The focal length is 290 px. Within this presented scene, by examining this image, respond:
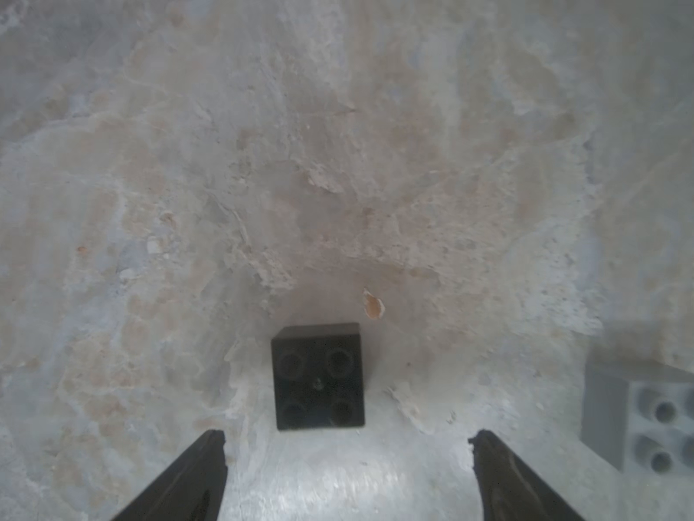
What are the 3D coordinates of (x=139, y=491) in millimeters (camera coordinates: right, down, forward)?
(-89, 93, 121)

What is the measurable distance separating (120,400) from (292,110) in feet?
0.438

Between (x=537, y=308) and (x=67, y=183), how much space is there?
198mm

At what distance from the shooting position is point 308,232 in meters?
0.120

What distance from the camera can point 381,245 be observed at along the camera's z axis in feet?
0.392

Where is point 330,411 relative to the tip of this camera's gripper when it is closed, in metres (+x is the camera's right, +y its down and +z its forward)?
(-0.006, -0.004, 0.011)

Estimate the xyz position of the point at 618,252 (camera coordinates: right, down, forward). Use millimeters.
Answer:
(109, -3, 118)

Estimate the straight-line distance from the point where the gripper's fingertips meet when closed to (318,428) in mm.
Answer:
16

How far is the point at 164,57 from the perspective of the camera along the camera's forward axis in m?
0.121

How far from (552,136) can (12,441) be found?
0.255 m

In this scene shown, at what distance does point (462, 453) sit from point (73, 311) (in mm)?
172

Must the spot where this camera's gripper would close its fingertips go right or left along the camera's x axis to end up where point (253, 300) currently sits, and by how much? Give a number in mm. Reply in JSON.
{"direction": "left", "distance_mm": 39}

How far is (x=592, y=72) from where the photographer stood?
0.388 ft

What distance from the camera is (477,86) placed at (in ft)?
0.391

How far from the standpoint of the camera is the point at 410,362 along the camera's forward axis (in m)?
0.119

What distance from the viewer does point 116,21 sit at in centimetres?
12.1

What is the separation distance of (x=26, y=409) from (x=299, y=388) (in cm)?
12.3

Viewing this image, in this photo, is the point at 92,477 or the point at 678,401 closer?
the point at 678,401

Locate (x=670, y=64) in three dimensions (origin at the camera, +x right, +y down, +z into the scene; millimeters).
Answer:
(125, -71, 118)

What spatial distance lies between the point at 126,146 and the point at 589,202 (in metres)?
0.188

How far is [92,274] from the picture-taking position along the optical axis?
0.121 m

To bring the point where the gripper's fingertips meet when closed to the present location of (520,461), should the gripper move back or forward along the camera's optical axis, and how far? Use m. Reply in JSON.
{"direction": "back", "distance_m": 0.017}

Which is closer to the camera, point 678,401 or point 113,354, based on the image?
point 678,401

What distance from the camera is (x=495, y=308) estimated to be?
0.389ft
